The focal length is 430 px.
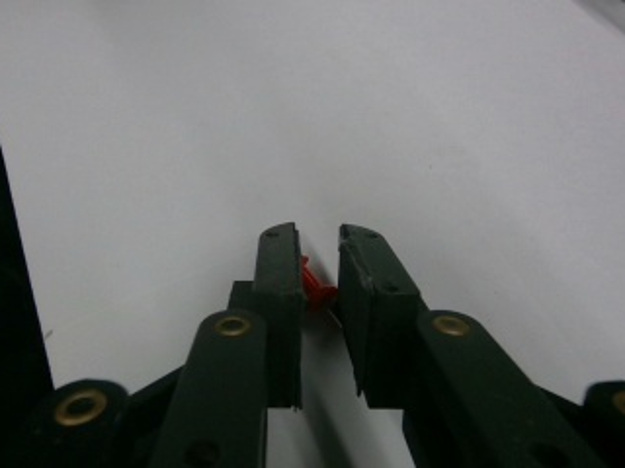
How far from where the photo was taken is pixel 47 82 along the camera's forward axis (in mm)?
141

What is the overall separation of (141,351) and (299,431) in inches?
1.73

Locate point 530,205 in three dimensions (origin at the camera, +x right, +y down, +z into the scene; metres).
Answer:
(0.063, -0.008, 0.127)

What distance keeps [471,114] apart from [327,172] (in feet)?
0.173

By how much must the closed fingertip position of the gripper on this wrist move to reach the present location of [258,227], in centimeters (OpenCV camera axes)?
(-1.6, -0.8, 0.8)

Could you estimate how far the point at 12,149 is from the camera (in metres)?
0.129

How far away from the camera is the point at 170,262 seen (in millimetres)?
115

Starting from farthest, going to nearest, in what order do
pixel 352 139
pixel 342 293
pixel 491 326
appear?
pixel 352 139
pixel 491 326
pixel 342 293

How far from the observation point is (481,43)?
6.10 inches

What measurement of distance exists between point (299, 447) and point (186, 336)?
1.51 inches

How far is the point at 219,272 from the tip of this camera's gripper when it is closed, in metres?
0.026

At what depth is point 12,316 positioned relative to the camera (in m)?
0.144

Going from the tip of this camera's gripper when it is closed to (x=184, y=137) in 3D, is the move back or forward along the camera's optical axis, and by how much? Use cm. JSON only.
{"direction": "forward", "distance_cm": 2.0}

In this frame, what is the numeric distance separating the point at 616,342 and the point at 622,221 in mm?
36

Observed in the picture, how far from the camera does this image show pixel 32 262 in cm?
11.4

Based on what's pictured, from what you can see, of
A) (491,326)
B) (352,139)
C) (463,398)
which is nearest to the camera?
(463,398)

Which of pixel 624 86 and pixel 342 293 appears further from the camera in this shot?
pixel 624 86

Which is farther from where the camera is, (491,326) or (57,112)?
(57,112)

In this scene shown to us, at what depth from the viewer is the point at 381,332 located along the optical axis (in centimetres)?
7.3

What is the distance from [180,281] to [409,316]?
0.217 ft

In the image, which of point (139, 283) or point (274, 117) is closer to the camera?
point (139, 283)

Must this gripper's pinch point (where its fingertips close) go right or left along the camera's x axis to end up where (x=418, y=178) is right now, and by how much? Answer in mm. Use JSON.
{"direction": "right", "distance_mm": 31}

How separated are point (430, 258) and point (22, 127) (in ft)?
0.444

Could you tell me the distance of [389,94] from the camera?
0.143 meters

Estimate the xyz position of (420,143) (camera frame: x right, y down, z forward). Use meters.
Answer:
(0.034, -0.028, 0.135)

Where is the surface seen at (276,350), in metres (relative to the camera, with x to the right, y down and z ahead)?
(-0.006, 0.019, 0.071)

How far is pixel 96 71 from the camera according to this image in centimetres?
14.4
